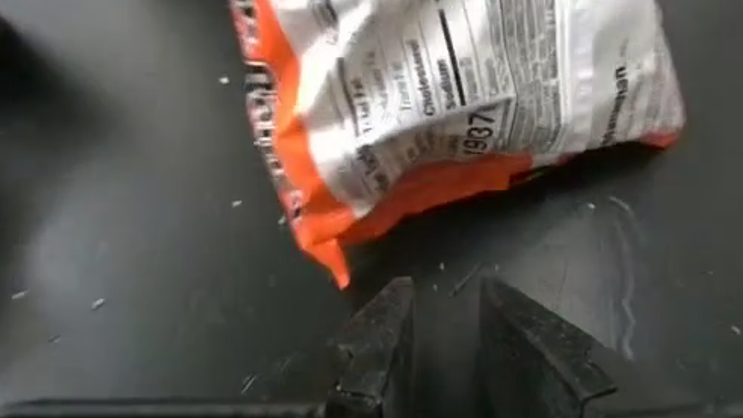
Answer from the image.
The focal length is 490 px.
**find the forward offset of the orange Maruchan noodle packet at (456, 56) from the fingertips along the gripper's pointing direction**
6 mm.

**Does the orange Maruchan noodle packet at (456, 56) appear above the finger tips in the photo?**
Yes.

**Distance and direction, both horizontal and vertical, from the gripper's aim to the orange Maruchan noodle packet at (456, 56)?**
Right by 1 mm / up by 51 mm.

